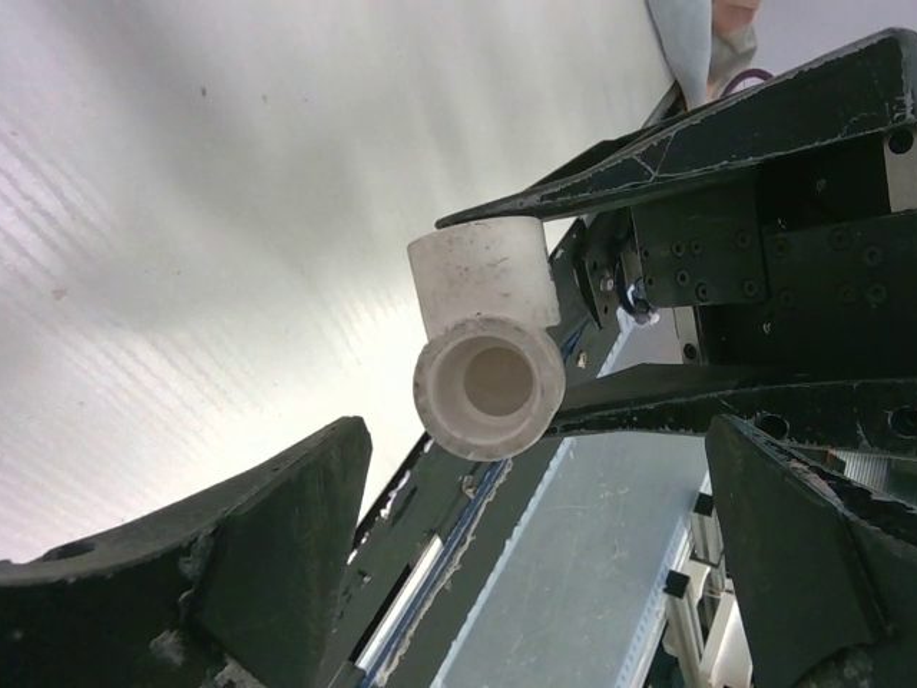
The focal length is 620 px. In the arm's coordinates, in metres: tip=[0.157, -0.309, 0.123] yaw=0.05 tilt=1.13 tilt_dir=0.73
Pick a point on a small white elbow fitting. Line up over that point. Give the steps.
Small white elbow fitting: pixel (490, 364)
Where the gripper would land: (243, 354)
Offset right in the image ≈ -0.001 m
Offset up in the image ≈ 0.013 m
Image right, in the arm's axes = (cos(yaw), sin(yaw)) = (cos(0.05), sin(0.05)) = (0.999, 0.050)
Image up, in the arm's axes = (-sin(yaw), cos(yaw)) = (-0.050, 0.999)
Move = offset right * image right + offset up * image up = -0.001 * (0.999, 0.050) + 0.013 * (-0.050, 0.999) = (-0.002, 0.013) m
Goal = tip + move = (0.157, -0.309) + (-0.002, 0.013) = (0.155, -0.296) m
Length of the move = sqrt((-0.002)^2 + 0.013^2) = 0.013 m
Lined up already (within 0.02 m)? 0.013 < 0.02, so yes
